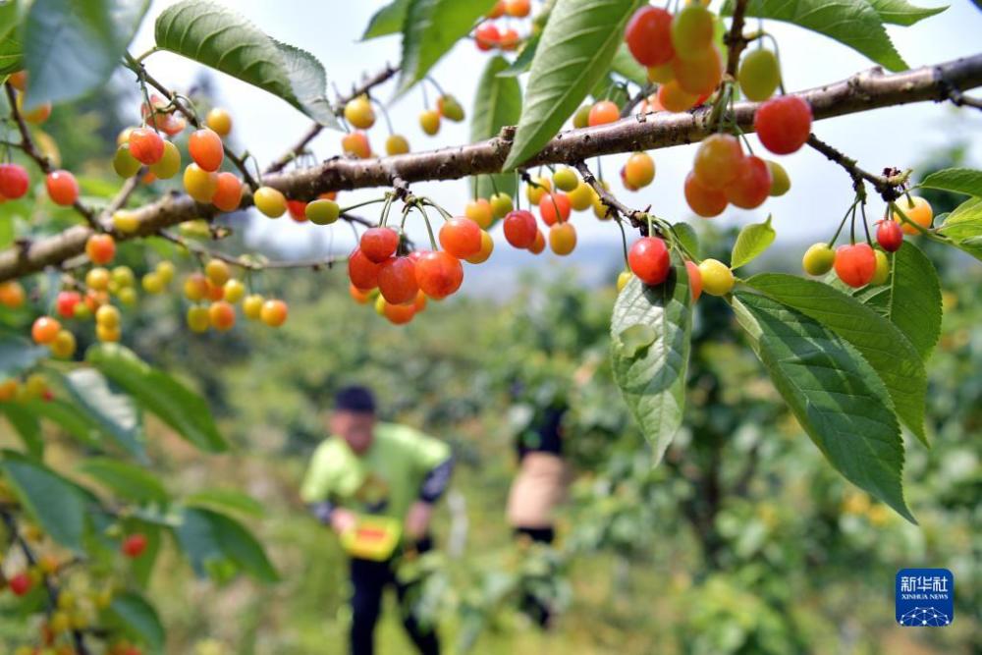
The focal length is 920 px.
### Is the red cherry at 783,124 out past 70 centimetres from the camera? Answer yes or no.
No.

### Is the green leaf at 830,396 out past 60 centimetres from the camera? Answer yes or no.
No.

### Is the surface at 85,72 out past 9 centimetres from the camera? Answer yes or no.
Yes.

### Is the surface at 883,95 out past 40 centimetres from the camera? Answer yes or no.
No.

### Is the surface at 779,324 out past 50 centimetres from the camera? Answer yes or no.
No.

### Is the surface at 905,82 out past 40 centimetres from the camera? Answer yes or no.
No.

